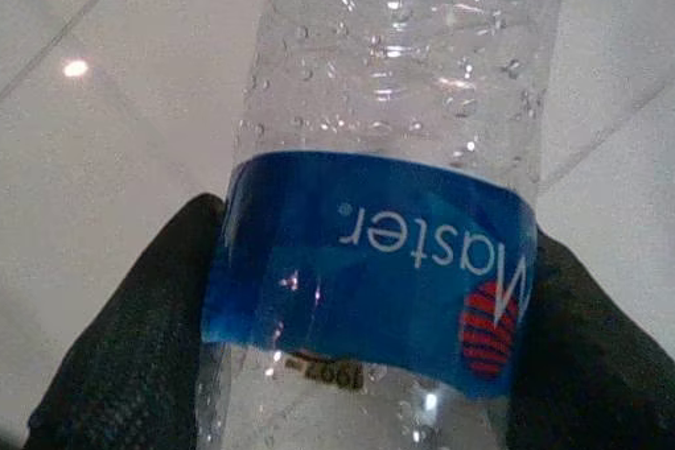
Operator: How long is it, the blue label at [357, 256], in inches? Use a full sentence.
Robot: The longest visible dimension of the blue label at [357, 256] is 1.7 inches.
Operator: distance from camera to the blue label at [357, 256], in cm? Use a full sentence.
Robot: The distance from the camera to the blue label at [357, 256] is 6.8 centimetres.
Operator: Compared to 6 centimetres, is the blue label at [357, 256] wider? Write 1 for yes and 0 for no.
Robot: 0
